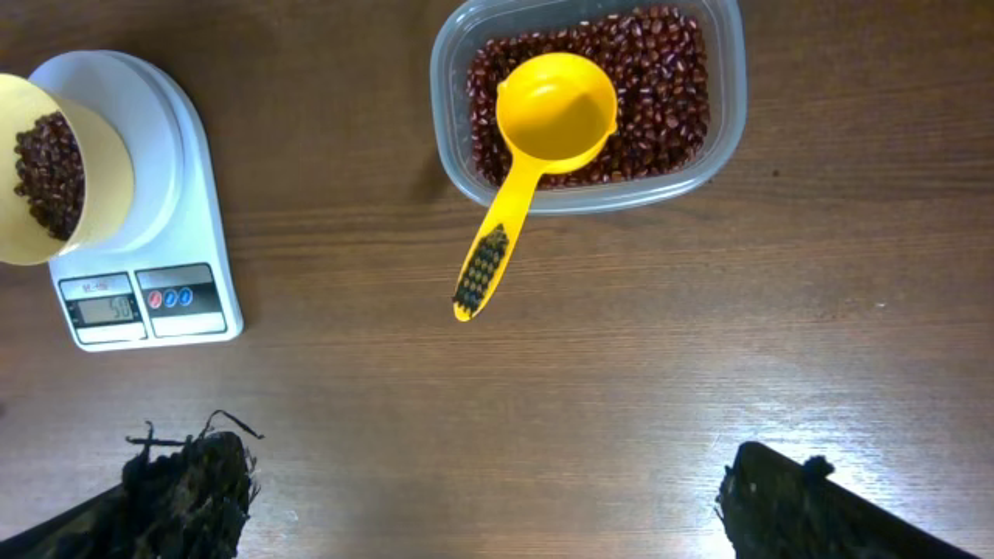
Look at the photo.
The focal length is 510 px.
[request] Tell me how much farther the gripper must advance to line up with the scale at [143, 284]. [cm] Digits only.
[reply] 27.7
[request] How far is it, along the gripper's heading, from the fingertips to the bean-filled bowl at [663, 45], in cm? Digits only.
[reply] 23.4
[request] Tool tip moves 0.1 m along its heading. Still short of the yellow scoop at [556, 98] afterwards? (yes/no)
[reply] yes
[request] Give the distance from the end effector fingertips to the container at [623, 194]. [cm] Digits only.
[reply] 19.9
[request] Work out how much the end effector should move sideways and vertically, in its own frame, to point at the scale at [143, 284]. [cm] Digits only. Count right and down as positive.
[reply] [-27.3, 9.4]
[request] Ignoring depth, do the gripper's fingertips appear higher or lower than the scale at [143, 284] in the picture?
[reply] lower
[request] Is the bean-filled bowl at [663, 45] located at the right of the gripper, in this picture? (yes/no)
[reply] yes
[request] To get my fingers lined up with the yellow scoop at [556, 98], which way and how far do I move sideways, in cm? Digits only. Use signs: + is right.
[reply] 3.4
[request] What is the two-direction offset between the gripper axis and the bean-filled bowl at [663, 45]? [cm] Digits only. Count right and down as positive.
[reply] [9.3, -7.3]
